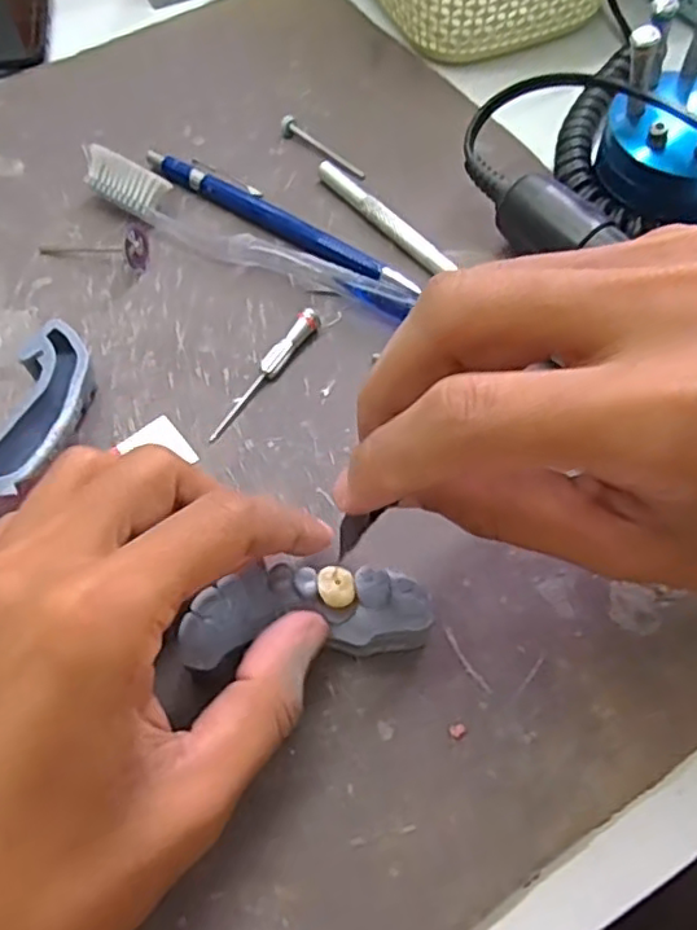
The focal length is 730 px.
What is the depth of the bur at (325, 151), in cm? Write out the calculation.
Opposite edges: (282, 117), (362, 180)
Real span across the line of sight ≈ 4.3 cm
Apparent span = √((362 - 282)² + (180 - 117)²) = 102 px
Distance from the camera = focal length · real span / apparent span = 730 · 4.3 / 102 = 30.8 cm
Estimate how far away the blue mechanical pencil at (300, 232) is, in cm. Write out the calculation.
Opposite edges: (146, 153), (419, 294)
Real span across the line of sight ≈ 12.3 cm
Apparent span = √((419 - 146)² + (294 - 153)²) = 307 px
Distance from the camera = focal length · real span / apparent span = 730 · 12.3 / 307 = 29.2 cm
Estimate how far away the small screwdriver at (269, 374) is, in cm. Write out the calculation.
Opposite edges: (316, 313), (210, 443)
Real span across the line of sight ≈ 5.9 cm
Apparent span = √((316 - 210)² + (443 - 313)²) = 168 px
Distance from the camera = focal length · real span / apparent span = 730 · 5.9 / 168 = 25.6 cm
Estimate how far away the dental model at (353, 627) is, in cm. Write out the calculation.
Opposite edges: (175, 636), (427, 595)
Real span across the line of sight ≈ 7.2 cm
Apparent span = √((427 - 175)² + (636 - 595)²) = 255 px
Distance from the camera = focal length · real span / apparent span = 730 · 7.2 / 255 = 20.6 cm
